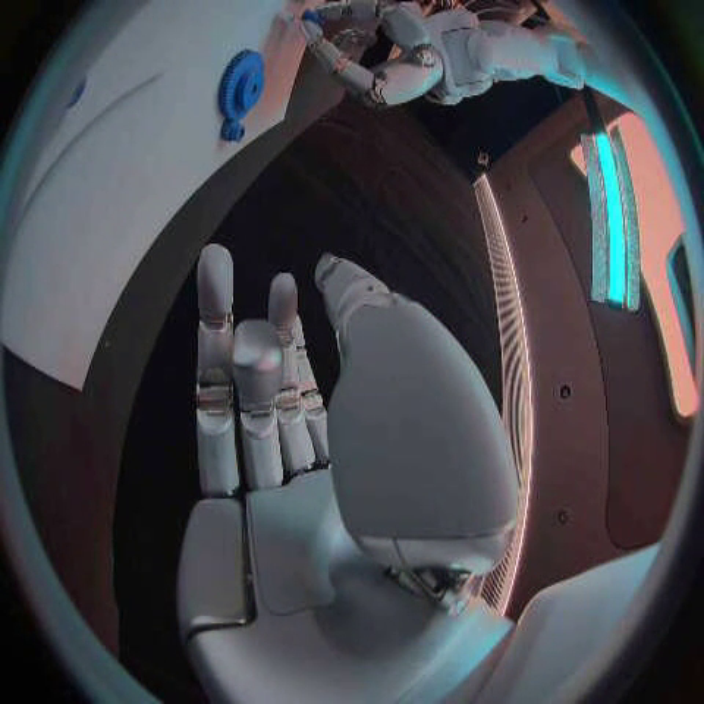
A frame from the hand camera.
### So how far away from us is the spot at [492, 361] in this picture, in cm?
Roughly 135.3 centimetres.

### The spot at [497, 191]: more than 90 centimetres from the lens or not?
Yes.

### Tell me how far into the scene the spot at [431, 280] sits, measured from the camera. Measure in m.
Roughly 1.125 metres.

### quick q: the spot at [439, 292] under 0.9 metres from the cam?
No.

